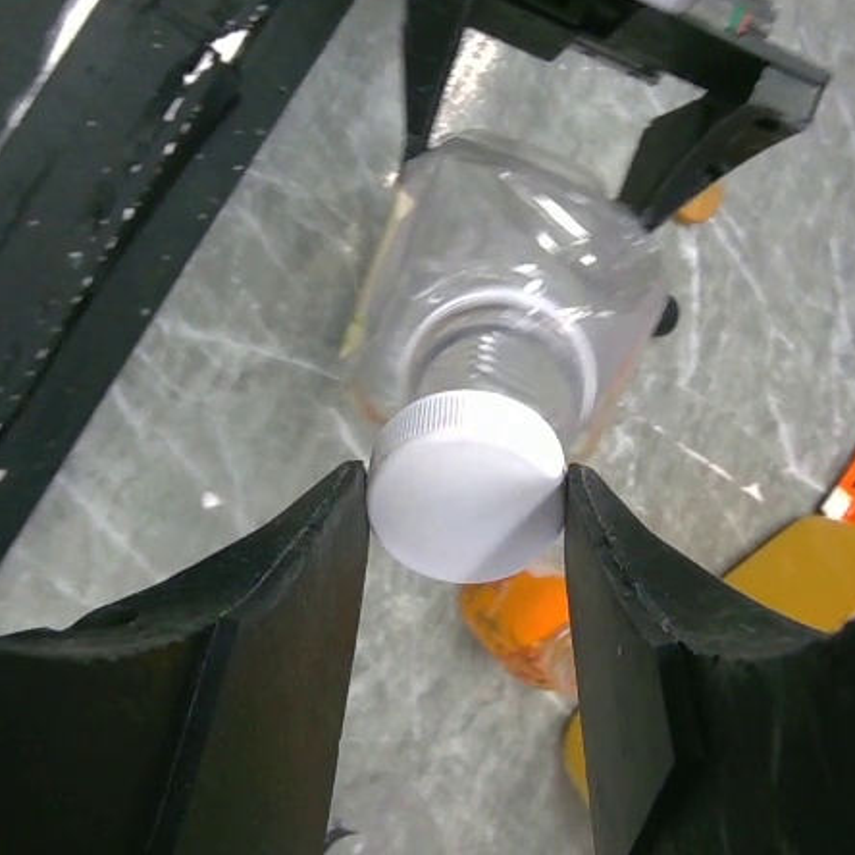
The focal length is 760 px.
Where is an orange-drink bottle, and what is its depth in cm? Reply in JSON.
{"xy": [518, 634], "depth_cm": 41.5}
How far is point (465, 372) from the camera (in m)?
0.17
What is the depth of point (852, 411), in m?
0.60
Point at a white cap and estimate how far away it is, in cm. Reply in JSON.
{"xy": [465, 490], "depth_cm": 14.4}
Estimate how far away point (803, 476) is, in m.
0.59
